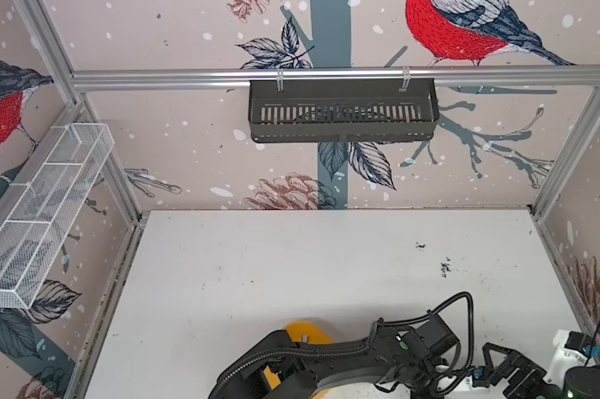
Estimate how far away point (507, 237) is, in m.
1.175
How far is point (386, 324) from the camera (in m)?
0.721
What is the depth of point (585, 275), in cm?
106.3
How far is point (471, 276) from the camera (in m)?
1.086
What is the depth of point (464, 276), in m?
1.092
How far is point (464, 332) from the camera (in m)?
0.760
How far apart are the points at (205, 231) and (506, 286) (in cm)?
81.6
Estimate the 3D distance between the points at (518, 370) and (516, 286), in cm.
46.9
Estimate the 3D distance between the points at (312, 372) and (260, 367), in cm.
6.6
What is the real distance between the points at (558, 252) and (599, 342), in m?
0.274
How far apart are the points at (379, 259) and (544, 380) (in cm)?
54.9
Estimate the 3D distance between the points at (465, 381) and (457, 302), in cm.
13.8
